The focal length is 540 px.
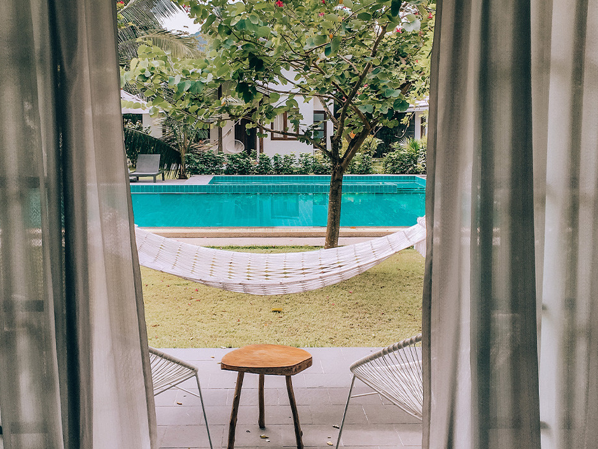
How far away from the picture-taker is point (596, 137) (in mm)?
1162

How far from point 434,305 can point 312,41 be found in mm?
1665

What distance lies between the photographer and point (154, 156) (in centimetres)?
1053

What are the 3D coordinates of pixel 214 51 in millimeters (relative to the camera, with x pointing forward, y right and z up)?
(2917, -459, 934)

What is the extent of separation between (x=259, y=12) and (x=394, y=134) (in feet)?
33.4

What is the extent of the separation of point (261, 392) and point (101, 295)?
1.14 meters

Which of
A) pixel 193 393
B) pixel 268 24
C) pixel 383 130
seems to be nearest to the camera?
pixel 193 393

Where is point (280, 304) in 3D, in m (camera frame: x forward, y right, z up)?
(4.28, -0.14, -0.63)

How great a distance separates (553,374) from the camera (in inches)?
47.7

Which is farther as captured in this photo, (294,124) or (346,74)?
(294,124)

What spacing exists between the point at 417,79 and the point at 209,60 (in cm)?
185

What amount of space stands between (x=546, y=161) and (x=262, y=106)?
260 centimetres

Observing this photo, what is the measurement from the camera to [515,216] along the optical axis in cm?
115

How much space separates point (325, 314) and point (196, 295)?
1.13m

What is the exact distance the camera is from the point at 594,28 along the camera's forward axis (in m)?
1.14

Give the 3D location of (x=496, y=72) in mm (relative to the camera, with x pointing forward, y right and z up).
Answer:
(1135, 401, 308)

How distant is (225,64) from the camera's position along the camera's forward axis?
8.93 feet

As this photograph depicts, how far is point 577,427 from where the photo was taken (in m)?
1.21

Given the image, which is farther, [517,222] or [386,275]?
[386,275]

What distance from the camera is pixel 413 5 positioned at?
2.53 meters

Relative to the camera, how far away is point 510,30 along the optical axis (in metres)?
1.12

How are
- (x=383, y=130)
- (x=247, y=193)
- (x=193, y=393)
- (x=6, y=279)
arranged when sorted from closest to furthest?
(x=6, y=279)
(x=193, y=393)
(x=247, y=193)
(x=383, y=130)

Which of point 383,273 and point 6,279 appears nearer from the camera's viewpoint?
point 6,279
